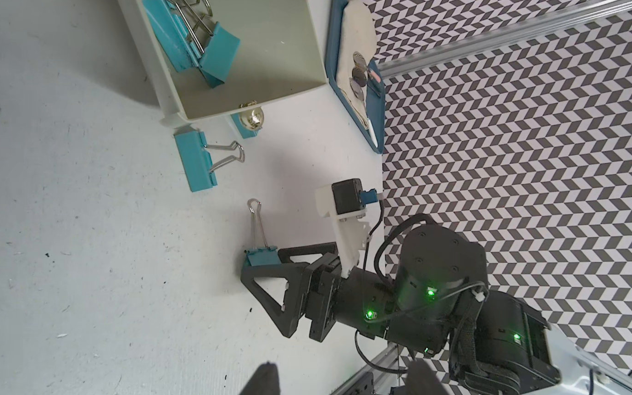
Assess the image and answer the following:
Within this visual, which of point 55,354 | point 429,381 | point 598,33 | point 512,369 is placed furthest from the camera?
point 598,33

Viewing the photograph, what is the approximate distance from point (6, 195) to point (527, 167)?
0.895 m

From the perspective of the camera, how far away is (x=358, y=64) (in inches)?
27.45

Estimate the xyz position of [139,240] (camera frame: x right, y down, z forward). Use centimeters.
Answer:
(-14.4, 3.3, 25.7)

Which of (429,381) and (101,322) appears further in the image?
(101,322)

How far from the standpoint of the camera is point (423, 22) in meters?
0.742

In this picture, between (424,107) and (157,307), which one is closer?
(157,307)

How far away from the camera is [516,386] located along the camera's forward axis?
0.248 m

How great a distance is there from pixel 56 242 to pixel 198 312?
135 mm

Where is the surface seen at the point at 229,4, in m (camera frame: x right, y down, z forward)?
(-0.090, -0.188, 0.318)

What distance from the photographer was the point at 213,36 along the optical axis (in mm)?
294

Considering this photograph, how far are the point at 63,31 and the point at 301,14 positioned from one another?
0.712ft

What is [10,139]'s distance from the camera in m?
0.191

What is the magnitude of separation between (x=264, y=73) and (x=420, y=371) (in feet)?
1.082

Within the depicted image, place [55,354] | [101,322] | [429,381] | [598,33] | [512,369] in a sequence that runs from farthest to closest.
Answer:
1. [598,33]
2. [512,369]
3. [101,322]
4. [55,354]
5. [429,381]

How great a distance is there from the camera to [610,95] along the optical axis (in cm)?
67.3

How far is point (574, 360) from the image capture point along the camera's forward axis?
0.882 feet

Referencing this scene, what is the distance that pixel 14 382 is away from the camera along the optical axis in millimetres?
186

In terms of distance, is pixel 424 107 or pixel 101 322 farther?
pixel 424 107

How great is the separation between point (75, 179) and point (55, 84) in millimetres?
61

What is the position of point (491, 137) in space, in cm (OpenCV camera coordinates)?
(45.5, -14.7, 78.3)

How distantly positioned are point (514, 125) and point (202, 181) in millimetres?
779

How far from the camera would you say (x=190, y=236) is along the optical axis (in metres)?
0.300
